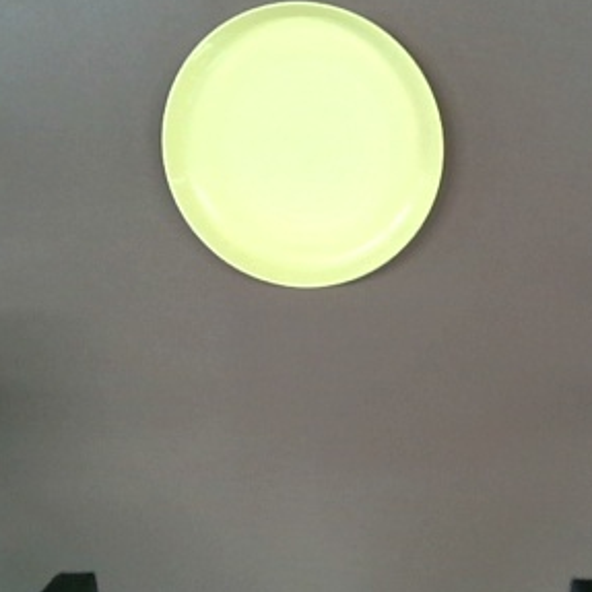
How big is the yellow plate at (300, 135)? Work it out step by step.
True span ≈ 18.5 cm
Opposite edges: (303, 3), (303, 285)
Span in the image = 285 − 3 = 282 px
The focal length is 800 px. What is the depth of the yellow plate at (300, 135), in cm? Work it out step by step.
Distance from the camera = focal length × true span ÷ span in the image = 800 × 18.5 ÷ 282 = 52.5 cm
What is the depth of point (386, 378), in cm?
58.6
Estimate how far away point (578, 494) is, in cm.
60.7
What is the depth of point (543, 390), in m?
0.58
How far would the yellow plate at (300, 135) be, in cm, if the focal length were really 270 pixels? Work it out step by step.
Distance from the camera = focal length × true span ÷ span in the image = 270 × 18.5 ÷ 282 = 17.7 cm
